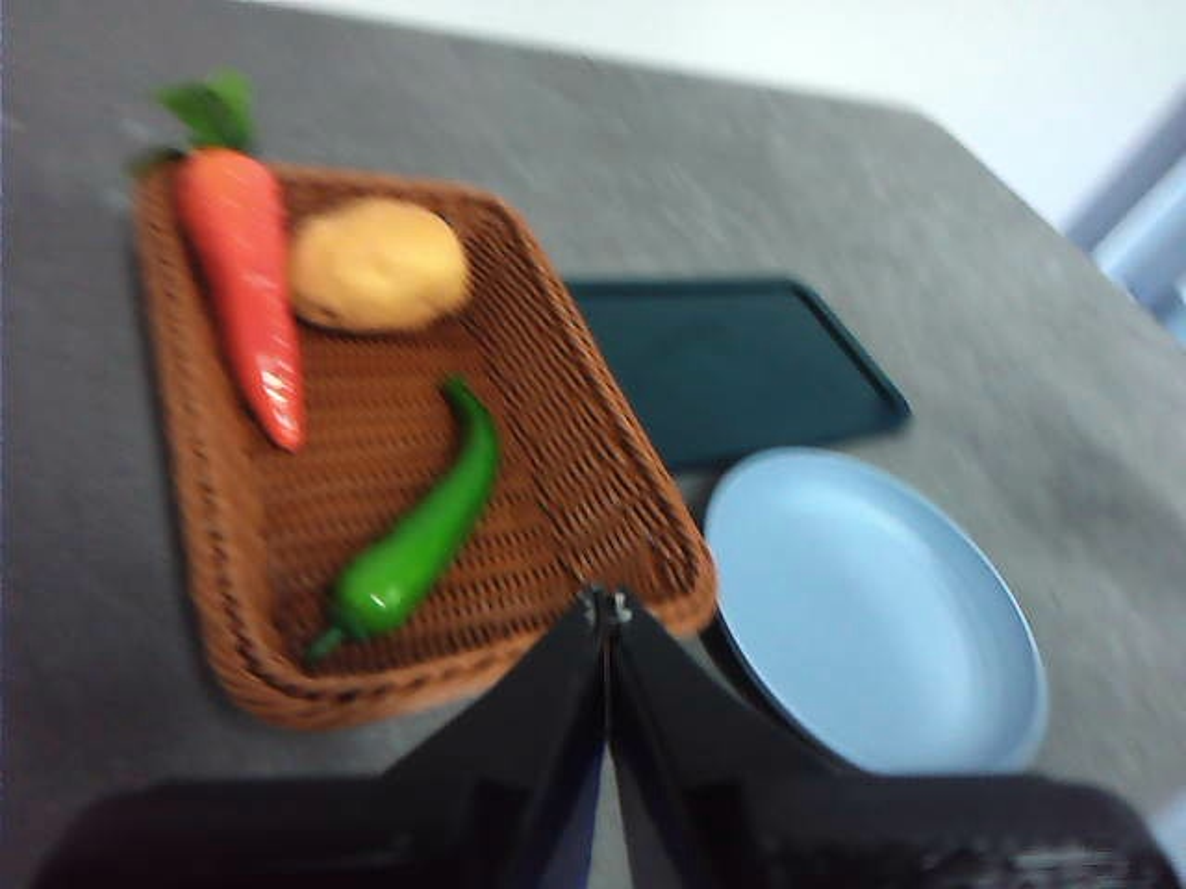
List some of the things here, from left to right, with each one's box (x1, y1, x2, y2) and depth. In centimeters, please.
- brown wicker basket: [135, 167, 715, 728]; 39.7 cm
- orange carrot: [161, 72, 304, 450]; 36.8 cm
- yellow potato: [289, 198, 469, 332]; 39.3 cm
- green chili pepper: [306, 376, 498, 661]; 30.9 cm
- dark green tray: [567, 278, 910, 470]; 54.6 cm
- light blue plate: [706, 448, 1047, 774]; 45.8 cm

